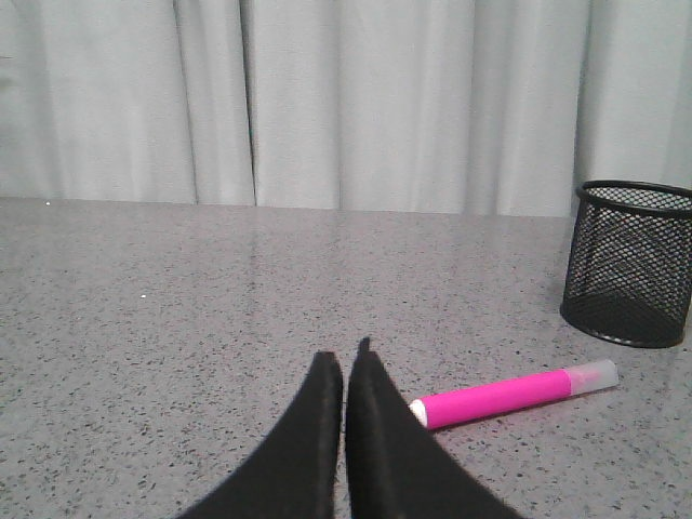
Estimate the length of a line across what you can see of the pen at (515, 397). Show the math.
Physical size: about 1.6 cm
Opposite edges: (511, 379), (518, 410)
Apparent size = sqrt((518 - 511)^2 + (410 - 379)^2) = 32 px
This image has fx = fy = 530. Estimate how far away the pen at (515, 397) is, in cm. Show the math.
Depth = focal length * physical size / apparent size = 530 * 1.6 / 32 = 26.5 cm
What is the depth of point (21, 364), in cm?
31.5
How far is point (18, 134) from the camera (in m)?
0.61
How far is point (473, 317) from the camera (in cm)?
39.3
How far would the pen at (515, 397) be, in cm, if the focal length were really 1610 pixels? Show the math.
Depth = focal length * physical size / apparent size = 1610 * 1.6 / 32 = 80.5 cm
